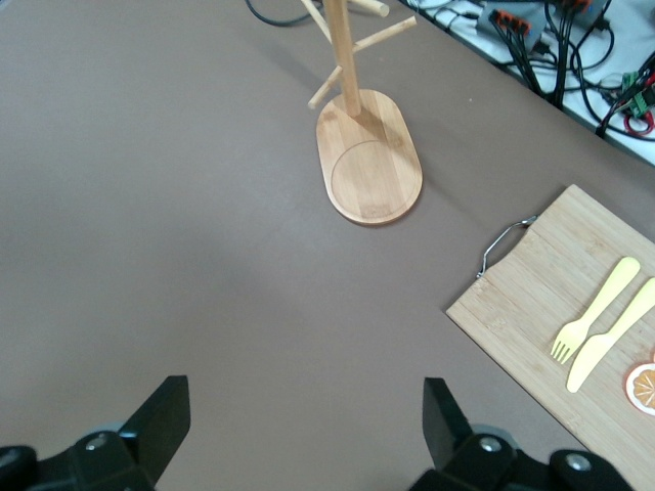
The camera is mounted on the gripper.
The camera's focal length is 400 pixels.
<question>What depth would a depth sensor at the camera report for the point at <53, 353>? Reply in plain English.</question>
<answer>The camera sees the point at <53, 353> at a depth of 59.0 centimetres.</answer>
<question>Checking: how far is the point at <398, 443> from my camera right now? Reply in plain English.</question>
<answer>In this image, the depth of the point at <398, 443> is roughly 48.9 centimetres.</answer>
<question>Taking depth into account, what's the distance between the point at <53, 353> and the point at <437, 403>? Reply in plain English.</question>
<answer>The straight-line distance between the point at <53, 353> and the point at <437, 403> is 65.3 centimetres.</answer>
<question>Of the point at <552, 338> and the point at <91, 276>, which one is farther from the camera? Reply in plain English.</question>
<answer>In terms of distance to the camera, between the point at <91, 276> and the point at <552, 338> the larger belongs to the point at <91, 276>.</answer>
